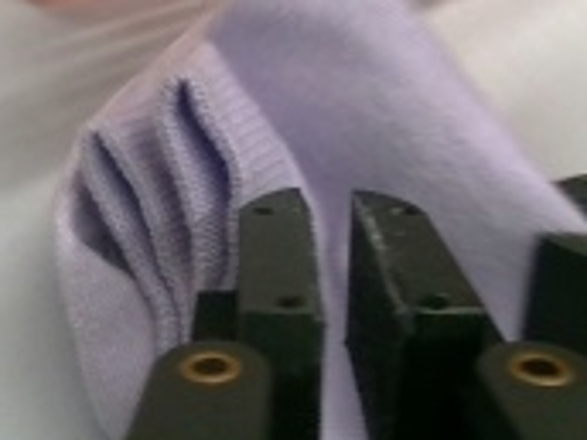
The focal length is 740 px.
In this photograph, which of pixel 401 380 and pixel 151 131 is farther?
pixel 151 131

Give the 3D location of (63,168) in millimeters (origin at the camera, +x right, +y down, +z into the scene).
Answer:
(-42, -9, 134)

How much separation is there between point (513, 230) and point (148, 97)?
0.195ft

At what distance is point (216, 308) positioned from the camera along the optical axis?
3.55 inches

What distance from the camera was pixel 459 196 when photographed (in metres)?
0.10

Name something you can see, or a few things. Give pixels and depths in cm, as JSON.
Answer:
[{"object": "lilac cloth", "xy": [349, 73], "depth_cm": 11.2}]

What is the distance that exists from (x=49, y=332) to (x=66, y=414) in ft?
0.04

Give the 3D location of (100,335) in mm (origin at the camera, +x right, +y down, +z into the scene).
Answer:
(-29, 17, 109)

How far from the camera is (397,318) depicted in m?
0.08

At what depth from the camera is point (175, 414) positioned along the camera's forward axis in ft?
0.21

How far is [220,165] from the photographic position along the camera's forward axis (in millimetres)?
112

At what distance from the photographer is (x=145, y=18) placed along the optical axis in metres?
0.16

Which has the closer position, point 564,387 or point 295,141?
point 564,387

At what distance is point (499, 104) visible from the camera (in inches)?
8.58

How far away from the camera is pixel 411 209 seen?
0.10 meters

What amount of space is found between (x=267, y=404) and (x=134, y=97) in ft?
0.23

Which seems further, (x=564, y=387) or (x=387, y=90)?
(x=387, y=90)
